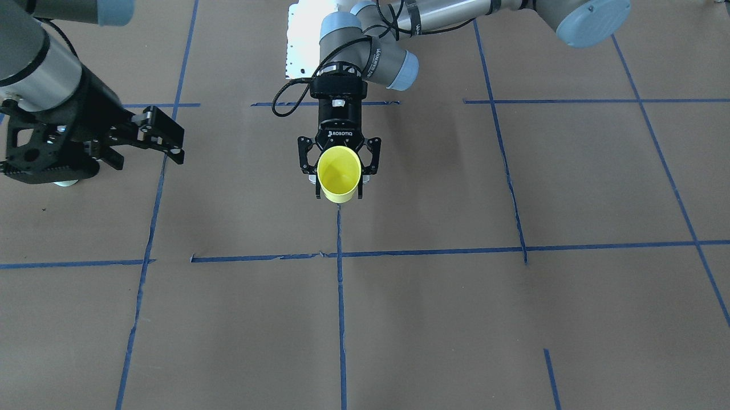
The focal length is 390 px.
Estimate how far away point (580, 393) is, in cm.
74.7
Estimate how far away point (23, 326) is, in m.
0.75
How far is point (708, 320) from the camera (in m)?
0.81
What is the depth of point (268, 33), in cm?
108.2
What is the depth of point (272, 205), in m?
0.88
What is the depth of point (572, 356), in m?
0.77
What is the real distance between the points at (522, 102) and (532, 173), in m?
0.21
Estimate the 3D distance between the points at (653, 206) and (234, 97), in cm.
104.4
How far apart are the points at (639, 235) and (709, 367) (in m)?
0.28
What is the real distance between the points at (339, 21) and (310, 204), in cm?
38.2
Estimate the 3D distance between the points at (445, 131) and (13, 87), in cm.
80.9
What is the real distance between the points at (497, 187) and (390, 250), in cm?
30.0
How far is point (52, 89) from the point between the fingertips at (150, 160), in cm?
19.3
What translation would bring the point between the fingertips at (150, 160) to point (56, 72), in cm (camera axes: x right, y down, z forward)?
1.4, -6.1, -18.9
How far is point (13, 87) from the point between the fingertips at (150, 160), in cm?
20.9
